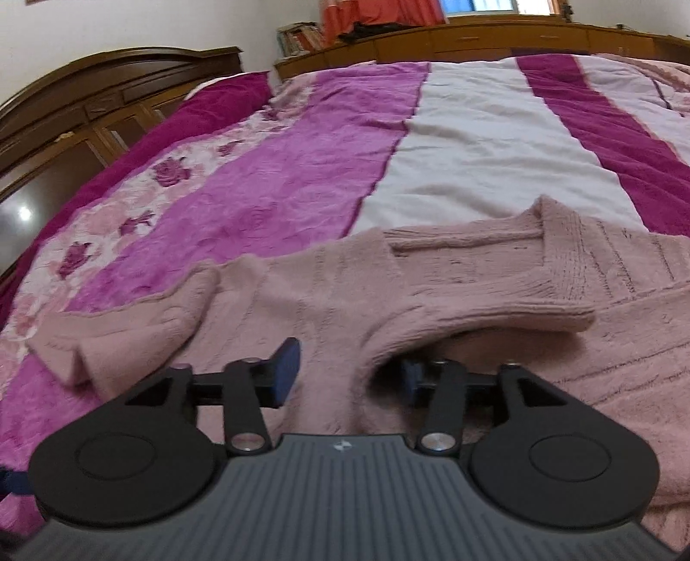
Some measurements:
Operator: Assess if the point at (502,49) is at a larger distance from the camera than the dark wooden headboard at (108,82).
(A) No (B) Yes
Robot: B
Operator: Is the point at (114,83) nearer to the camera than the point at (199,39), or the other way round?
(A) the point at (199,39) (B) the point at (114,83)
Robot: B
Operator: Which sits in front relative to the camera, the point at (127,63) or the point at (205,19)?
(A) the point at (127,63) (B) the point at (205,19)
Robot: A
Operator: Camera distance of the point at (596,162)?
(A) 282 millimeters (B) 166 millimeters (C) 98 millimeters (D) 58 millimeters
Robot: A
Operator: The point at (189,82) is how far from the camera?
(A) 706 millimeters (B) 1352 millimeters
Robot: B
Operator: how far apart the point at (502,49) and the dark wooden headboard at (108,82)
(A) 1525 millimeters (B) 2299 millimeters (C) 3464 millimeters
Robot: B
